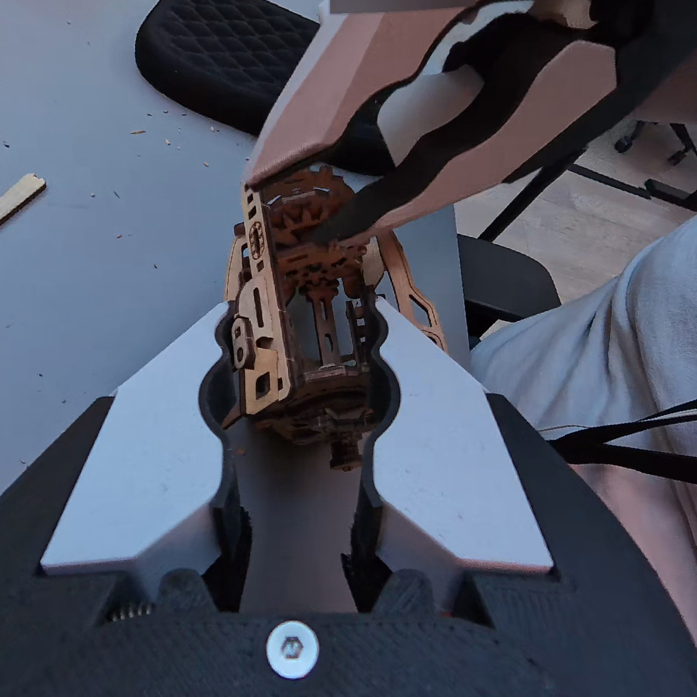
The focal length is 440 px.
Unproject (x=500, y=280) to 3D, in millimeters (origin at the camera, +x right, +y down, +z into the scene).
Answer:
(156, -73, 484)

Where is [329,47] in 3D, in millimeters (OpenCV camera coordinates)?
(-5, -72, 104)

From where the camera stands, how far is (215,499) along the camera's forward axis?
7.0 centimetres

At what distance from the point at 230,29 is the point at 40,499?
0.304m

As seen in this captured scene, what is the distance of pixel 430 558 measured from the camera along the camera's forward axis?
0.067 metres

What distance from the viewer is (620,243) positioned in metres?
1.891

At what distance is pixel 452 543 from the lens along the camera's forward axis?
0.067 meters

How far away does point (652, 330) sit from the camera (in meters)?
0.250

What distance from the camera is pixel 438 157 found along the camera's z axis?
0.135 metres

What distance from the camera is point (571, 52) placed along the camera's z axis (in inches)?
4.94

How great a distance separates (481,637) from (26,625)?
0.056m

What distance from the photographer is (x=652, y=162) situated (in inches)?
94.19

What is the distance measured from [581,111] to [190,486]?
0.151 meters

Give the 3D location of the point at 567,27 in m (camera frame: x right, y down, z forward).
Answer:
(0.059, -0.089, 0.128)

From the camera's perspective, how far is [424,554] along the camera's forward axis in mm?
67

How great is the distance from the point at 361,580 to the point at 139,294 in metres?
0.145

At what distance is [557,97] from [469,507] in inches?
4.78
